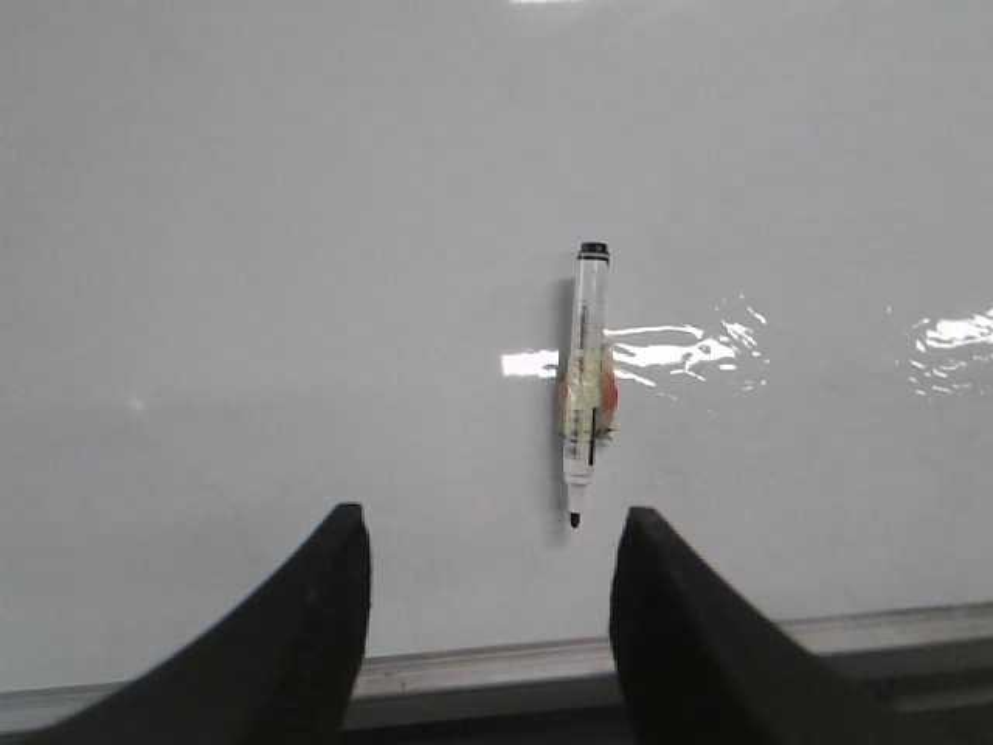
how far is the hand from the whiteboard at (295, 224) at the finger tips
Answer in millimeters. approx. 297 millimeters
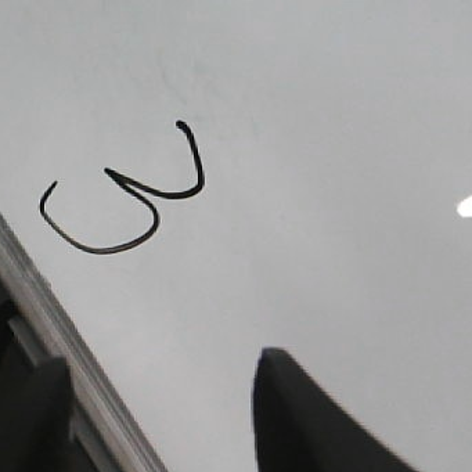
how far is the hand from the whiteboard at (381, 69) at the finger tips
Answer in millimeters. approx. 194 millimeters
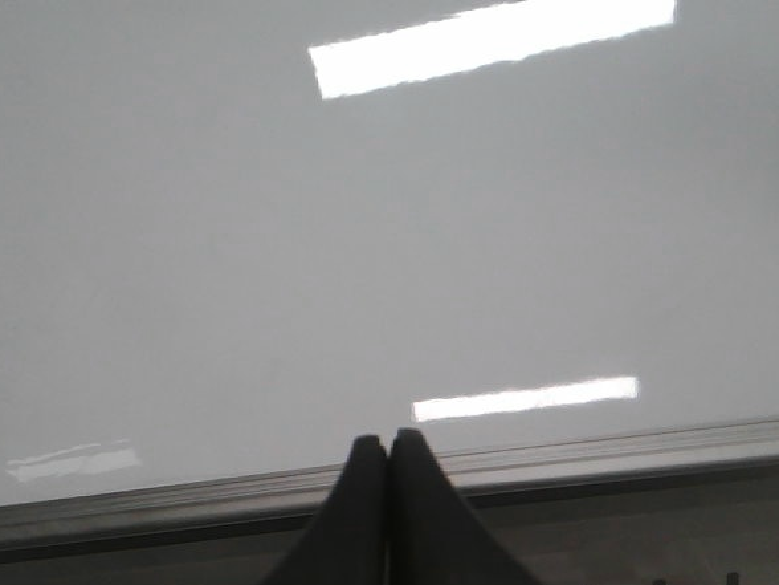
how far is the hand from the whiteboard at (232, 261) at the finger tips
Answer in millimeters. approx. 247 millimeters
